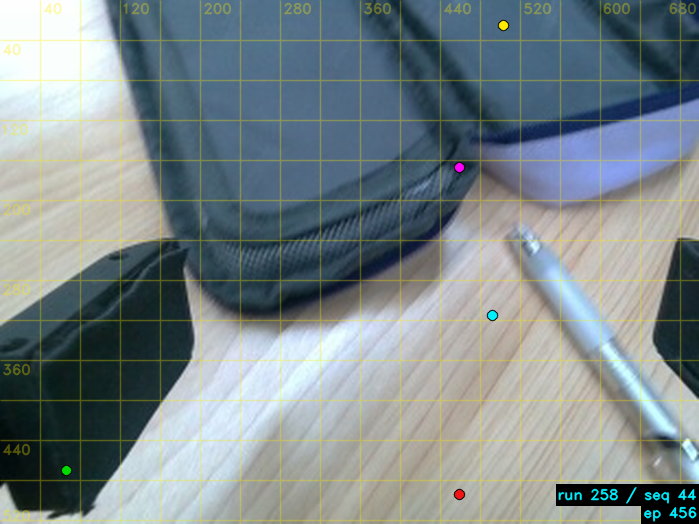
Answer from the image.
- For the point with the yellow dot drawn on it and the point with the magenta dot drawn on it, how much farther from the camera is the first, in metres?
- 0.076 metres.
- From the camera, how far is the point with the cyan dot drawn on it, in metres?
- 0.165 metres.
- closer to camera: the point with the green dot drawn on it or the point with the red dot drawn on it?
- The point with the green dot drawn on it.
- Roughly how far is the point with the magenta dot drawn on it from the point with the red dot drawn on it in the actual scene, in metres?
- 0.102 metres.
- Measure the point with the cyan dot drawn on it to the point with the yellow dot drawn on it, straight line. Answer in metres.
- 0.156 metres.
